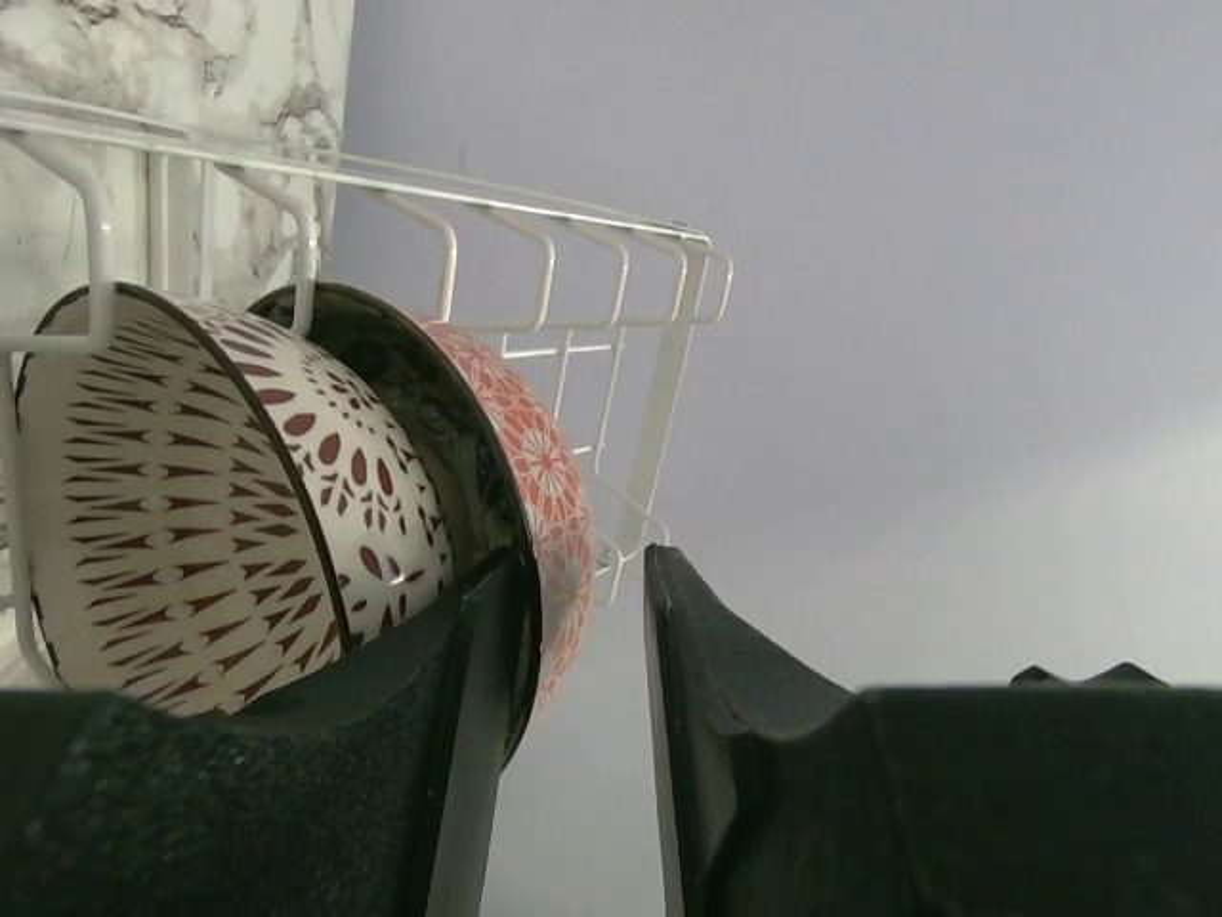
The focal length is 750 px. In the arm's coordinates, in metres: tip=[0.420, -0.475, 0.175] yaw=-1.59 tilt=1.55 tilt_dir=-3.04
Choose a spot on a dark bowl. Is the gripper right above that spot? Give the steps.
Dark bowl: pixel (411, 411)
Going straight down, the gripper lands at: (581, 561)
Error right in the picture ≈ 0.023 m, ignoring height (the point only appears left of the landing spot because of the viewpoint)
Error up in the picture ≈ -0.013 m, ignoring height (the point only appears above the landing spot because of the viewpoint)
Picture right, in the arm's axes = (cos(yaw), sin(yaw)) = (cos(-1.59), sin(-1.59)) = (-0.019, -1.000)
Picture up, in the arm's axes = (-sin(yaw), cos(yaw)) = (1.000, -0.019)
Move = error right · picture right + error up · picture up = 0.023 · (-0.019, -1.000) + (-0.013) · (1.000, -0.019) = (-0.013, -0.023) m
Goal = tip + move = (0.420, -0.475) + (-0.013, -0.023) = (0.407, -0.498) m
Distance to move = √((-0.013)² + (-0.023)²) = 0.026 m
Lined up (within 0.02 m)? 0.026 ≥ 0.02, so no
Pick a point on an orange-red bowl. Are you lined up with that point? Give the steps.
Orange-red bowl: pixel (545, 478)
Going straight down, the gripper lands at: (581, 561)
Error right in the picture ≈ 0.018 m, ignoring height (the point only appears left of the landing spot because of the viewpoint)
Error up in the picture ≈ -0.005 m, ignoring height (the point only appears above the landing spot because of the viewpoint)
Picture right, in the arm's axes = (cos(yaw), sin(yaw)) = (cos(-1.59), sin(-1.59)) = (-0.019, -1.000)
Picture up, in the arm's axes = (-sin(yaw), cos(yaw)) = (1.000, -0.019)
Move = error right · picture right + error up · picture up = 0.018 · (-0.019, -1.000) + (-0.005) · (1.000, -0.019) = (-0.005, -0.018) m
Goal = tip + move = (0.420, -0.475) + (-0.005, -0.018) = (0.415, -0.493) m
Distance to move = √((-0.005)² + (-0.018)²) = 0.019 m
Lined up (within 0.02 m)? 0.019 < 0.02, so yes
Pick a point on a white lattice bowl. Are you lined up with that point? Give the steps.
White lattice bowl: pixel (210, 516)
Going straight down, the gripper lands at: (581, 561)
Error right in the picture ≈ -0.033 m
Error up in the picture ≈ -0.029 m, ignoring height (the point only appears above the landing spot because of the viewpoint)
Picture right, in the arm's axes = (cos(yaw), sin(yaw)) = (cos(-1.59), sin(-1.59)) = (-0.019, -1.000)
Picture up, in the arm's axes = (-sin(yaw), cos(yaw)) = (1.000, -0.019)
Move = error right · picture right + error up · picture up = -0.033 · (-0.019, -1.000) + (-0.029) · (1.000, -0.019) = (-0.028, 0.034) m
Goal = tip + move = (0.420, -0.475) + (-0.028, 0.034) = (0.392, -0.441) m
Distance to move = √((-0.028)² + 0.034²) = 0.044 m
Lined up (within 0.02 m)? 0.044 ≥ 0.02, so no
